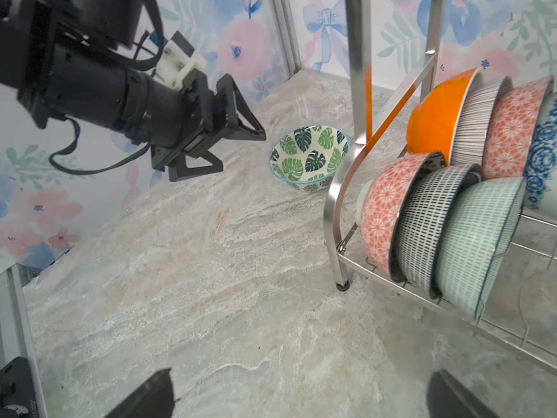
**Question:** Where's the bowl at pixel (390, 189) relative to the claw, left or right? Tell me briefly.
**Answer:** The bowl at pixel (390, 189) is positioned to the gripper's right.

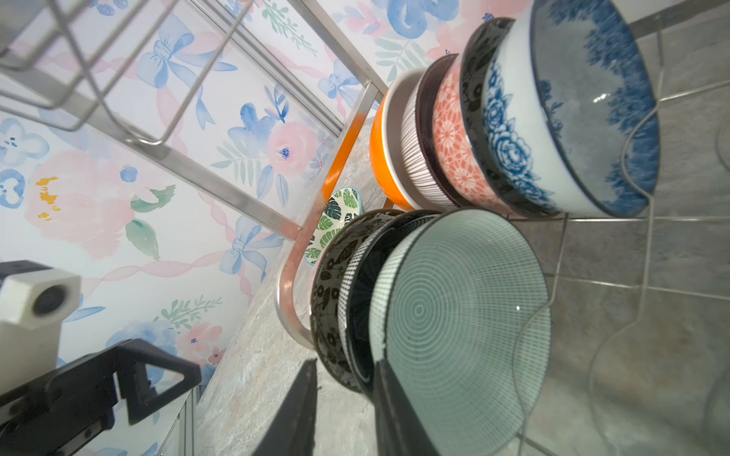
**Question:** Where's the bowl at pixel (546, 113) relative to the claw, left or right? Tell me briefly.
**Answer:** The bowl at pixel (546, 113) is positioned to the gripper's right.

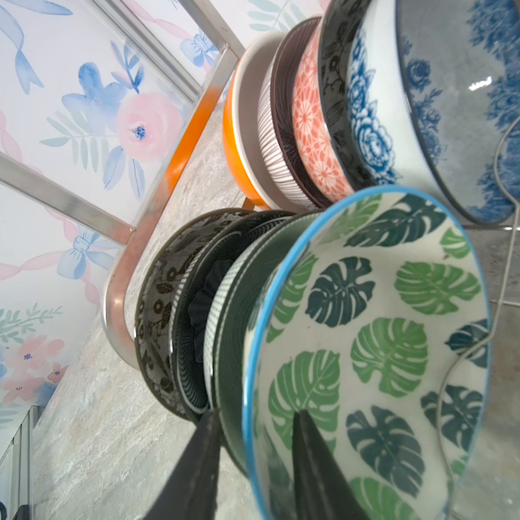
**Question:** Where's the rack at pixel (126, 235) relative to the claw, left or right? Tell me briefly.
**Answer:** The rack at pixel (126, 235) is positioned to the gripper's left.

